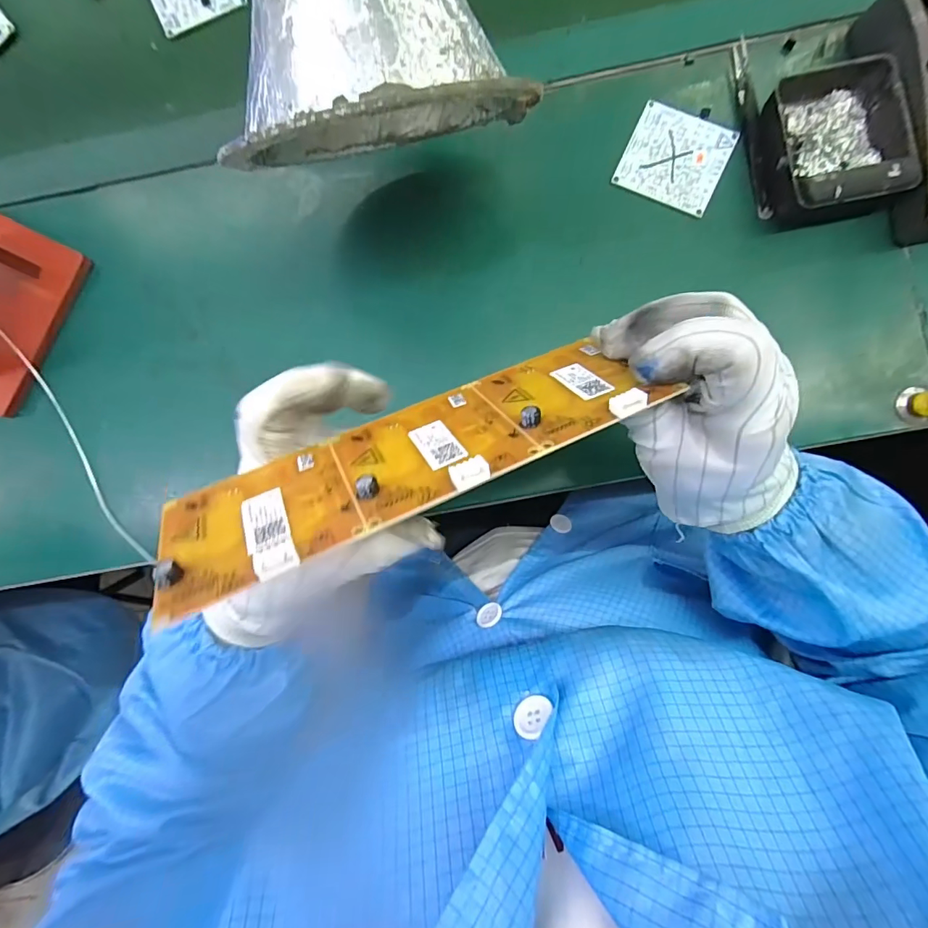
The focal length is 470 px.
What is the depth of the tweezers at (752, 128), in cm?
33.6
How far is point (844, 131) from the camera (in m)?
0.301
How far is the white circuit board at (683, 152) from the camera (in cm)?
34.1
